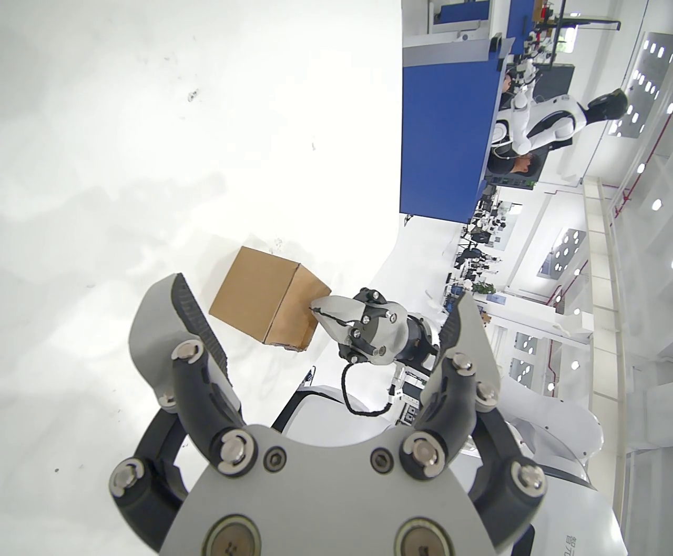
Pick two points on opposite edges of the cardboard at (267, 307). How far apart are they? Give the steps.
Real size ≈ 7.8 cm
Edge pixels: (253, 337), (291, 261)
Apparent size = sqrt((291 - 253)^2 + (337 - 261)^2) = 85 px
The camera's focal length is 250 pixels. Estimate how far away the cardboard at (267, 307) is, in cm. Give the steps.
Depth = focal length * real size / apparent size = 250 * 7.8 / 85 = 22.9 cm
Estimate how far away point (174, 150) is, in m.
0.190
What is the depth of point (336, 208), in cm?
40.7
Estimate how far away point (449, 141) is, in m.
0.936
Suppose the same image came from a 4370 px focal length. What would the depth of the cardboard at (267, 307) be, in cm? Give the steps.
Depth = focal length * real size / apparent size = 4370 * 7.8 / 85 = 401.0 cm
